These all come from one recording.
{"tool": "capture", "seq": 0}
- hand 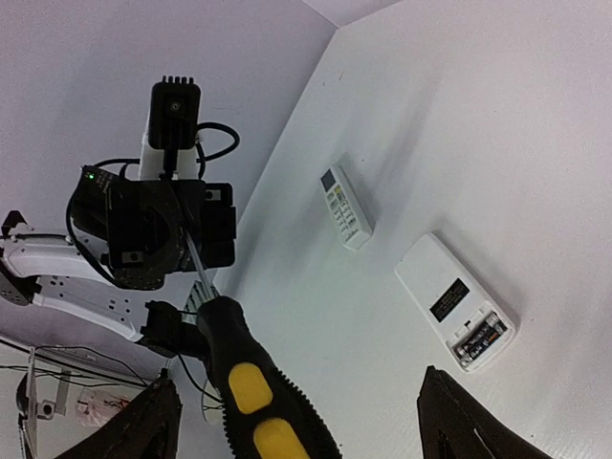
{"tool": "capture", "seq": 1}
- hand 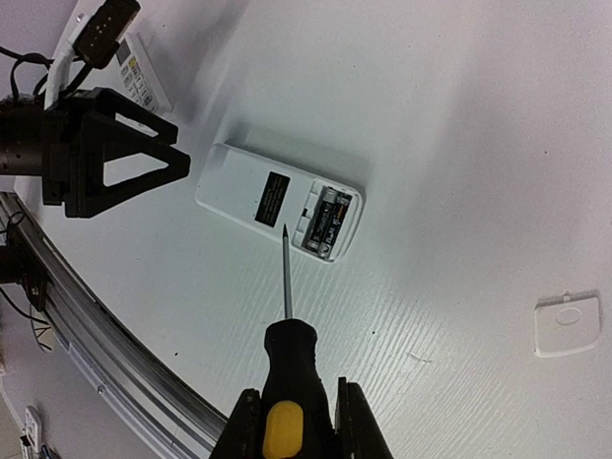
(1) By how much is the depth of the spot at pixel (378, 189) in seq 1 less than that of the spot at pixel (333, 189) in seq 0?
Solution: 21.8 centimetres
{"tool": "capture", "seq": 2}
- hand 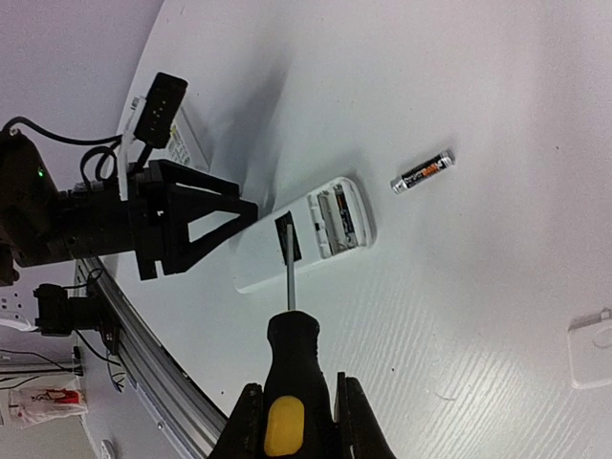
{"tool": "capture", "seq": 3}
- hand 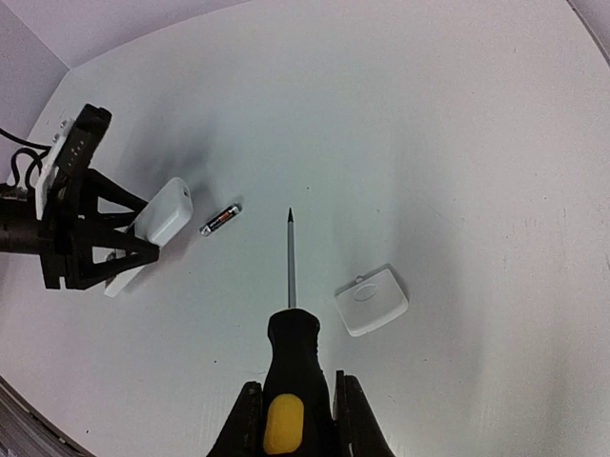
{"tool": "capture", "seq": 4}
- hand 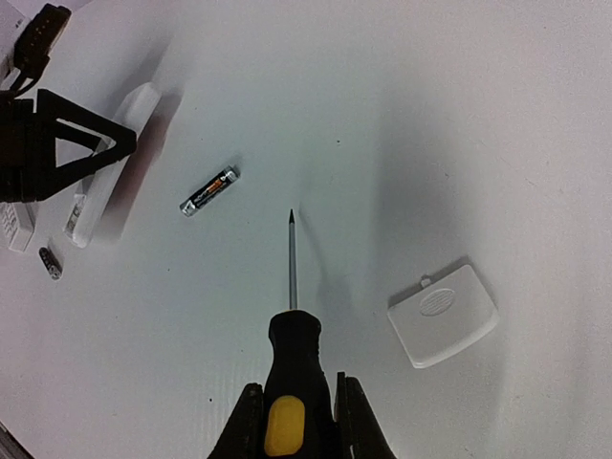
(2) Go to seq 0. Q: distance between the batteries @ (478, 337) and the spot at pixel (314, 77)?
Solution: 68.2 centimetres
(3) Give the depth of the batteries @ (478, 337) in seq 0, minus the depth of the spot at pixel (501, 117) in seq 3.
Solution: -4.4 centimetres
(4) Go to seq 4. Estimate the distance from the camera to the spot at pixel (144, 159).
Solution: 24.0 centimetres
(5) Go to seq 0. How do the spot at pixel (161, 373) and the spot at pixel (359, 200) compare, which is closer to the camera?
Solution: the spot at pixel (359, 200)
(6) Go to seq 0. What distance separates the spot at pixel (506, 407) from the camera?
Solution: 18.5 centimetres
